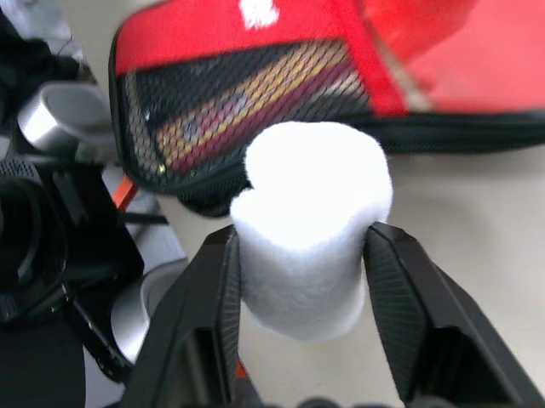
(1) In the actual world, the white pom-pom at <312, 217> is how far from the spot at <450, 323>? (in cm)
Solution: Approx. 4 cm
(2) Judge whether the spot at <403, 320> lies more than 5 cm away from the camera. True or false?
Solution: True
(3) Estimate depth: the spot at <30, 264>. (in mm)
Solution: Approx. 278 mm
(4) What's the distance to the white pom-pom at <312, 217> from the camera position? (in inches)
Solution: Approx. 3 in
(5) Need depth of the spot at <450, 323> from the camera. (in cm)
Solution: Approx. 6 cm
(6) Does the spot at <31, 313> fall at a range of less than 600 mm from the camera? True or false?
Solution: True
